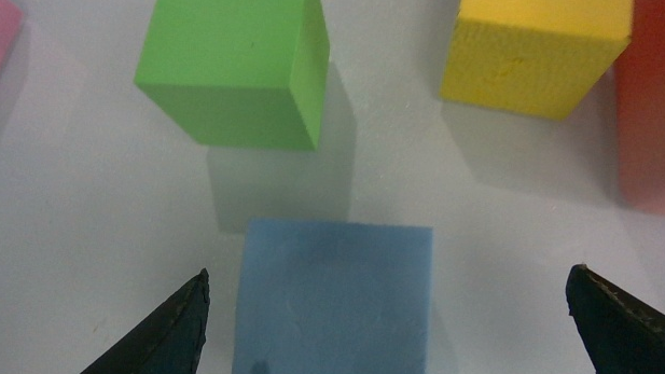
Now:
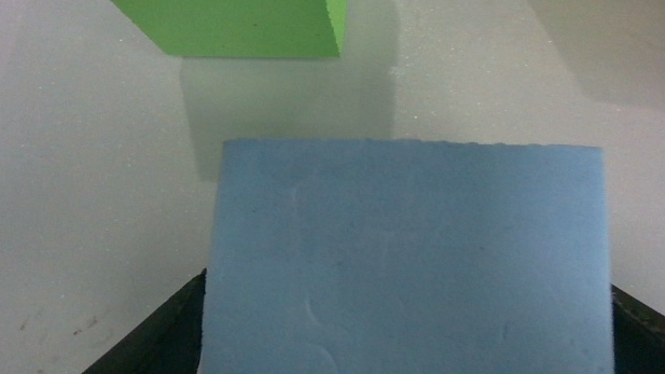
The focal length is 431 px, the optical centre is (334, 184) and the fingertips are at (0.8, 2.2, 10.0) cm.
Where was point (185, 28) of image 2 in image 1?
[215, 133]
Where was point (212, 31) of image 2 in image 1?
[232, 135]
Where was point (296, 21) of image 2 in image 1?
[287, 133]
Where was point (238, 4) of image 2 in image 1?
[251, 124]
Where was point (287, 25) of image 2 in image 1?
[281, 135]
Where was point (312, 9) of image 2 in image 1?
[296, 129]
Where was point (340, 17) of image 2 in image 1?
[315, 131]
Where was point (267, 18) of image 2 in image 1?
[268, 131]
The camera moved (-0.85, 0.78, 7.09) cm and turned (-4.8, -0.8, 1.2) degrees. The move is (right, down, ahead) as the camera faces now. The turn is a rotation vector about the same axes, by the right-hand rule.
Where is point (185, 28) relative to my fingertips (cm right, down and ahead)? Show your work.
Match in image 1: (215, 133)
Lens distortion: small
Without the rotation = (215, 133) rotated by (4.8, 0.8, -1.2) degrees = (218, 99)
Shift in y = 99 - 28 = 71 px
Pixels from centre = 99 - 184 = -85 px
Depth = (focal length · move down - pixels from centre · move ahead) / shift = (431 · 0.78 - (-85) · 7.09) / 71 = (336.18 - (-602.65)) / 71 = 938.83 / 71 = 13.2 cm
Right of the camera = (x - centre x) · depth / focal length = (185 - 334) · 13.2 / 431 = -4.6 cm
Down from the camera = (y - centre y) · depth / focal length = (28 - 184) · 13.2 / 431 = -4.8 cm
From the fingertips = (right, down, depth) - fingertips = (-4.6, -4.8, 13.2) - (0.8, 2.2, 10.0) = (-5.4, -7.0, 3.2) cm
Between the fingers? no
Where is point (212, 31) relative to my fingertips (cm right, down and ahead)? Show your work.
Match in image 1: (232, 135)
Lens distortion: small
Without the rotation = (232, 135) rotated by (4.8, 0.8, -1.2) degrees = (236, 100)
Shift in y = 100 - 31 = 69 px
Pixels from centre = 100 - 184 = -84 px
Depth = (focal length · move down - pixels from centre · move ahead) / shift = (431 · 0.78 - (-84) · 7.09) / 69 = (336.18 - (-595.56)) / 69 = 931.74 / 69 = 13.5 cm
Right of the camera = (x - centre x) · depth / focal length = (212 - 334) · 13.5 / 431 = -3.8 cm
Down from the camera = (y - centre y) · depth / focal length = (31 - 184) · 13.5 / 431 = -4.8 cm
From the fingertips = (right, down, depth) - fingertips = (-3.8, -4.8, 13.5) - (0.8, 2.2, 10.0) = (-4.6, -7.0, 3.5) cm
Between the fingers? no
